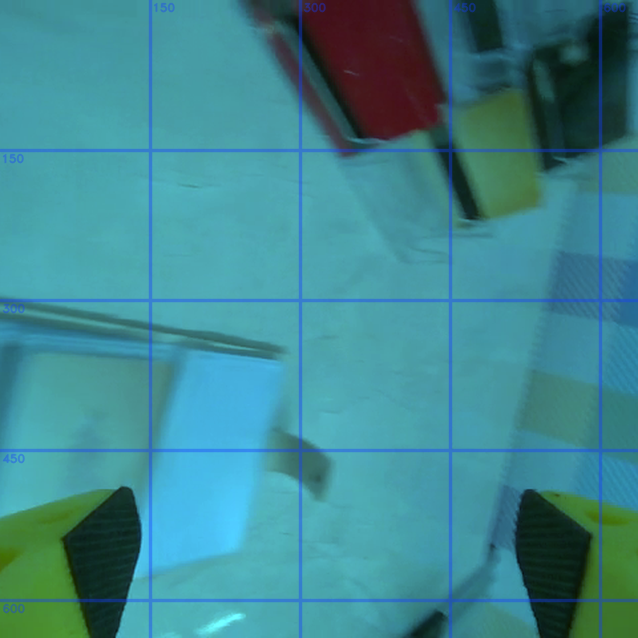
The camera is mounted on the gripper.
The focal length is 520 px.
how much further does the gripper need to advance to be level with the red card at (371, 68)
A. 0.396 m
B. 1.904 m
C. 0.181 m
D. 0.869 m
C
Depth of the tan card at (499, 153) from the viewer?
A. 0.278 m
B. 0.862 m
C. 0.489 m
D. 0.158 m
A
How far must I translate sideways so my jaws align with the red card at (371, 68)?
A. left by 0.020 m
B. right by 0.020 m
B
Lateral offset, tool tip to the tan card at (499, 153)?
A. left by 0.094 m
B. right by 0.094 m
B
